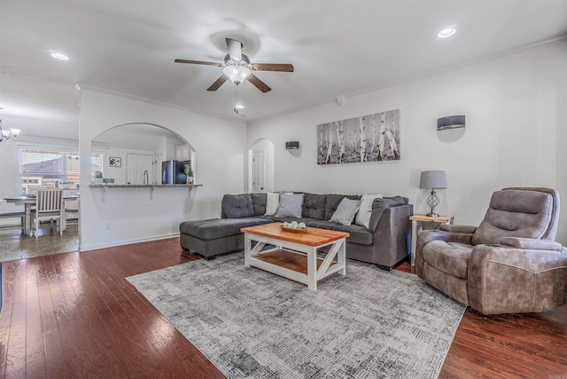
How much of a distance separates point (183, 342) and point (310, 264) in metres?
1.32

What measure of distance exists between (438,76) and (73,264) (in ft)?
19.0

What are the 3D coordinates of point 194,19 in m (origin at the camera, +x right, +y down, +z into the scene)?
(-0.87, -1.65, 2.45)

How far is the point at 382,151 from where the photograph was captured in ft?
13.6

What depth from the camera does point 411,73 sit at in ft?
12.1

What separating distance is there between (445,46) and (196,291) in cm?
393

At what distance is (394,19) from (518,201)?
2229 millimetres

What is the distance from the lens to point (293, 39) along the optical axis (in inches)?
111

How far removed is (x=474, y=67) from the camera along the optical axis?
334 cm

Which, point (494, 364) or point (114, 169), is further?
point (114, 169)

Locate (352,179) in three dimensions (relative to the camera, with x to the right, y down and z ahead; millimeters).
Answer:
(1246, -177, 4566)

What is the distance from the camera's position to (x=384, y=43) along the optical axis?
2.89 m

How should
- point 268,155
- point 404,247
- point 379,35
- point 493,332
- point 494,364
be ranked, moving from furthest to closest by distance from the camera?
1. point 268,155
2. point 404,247
3. point 379,35
4. point 493,332
5. point 494,364

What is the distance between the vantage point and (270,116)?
5992mm

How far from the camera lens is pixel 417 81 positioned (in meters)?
3.82

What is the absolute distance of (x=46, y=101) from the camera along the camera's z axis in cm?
488

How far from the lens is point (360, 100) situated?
4426mm

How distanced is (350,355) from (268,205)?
3.49 m

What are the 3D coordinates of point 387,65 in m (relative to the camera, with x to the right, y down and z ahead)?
(1.42, -1.69, 3.44)

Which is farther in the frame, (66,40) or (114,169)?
(114,169)

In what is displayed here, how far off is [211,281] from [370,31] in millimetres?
3221

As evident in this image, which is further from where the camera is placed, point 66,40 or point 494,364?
point 66,40

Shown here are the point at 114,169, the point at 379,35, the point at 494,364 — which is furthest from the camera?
the point at 114,169
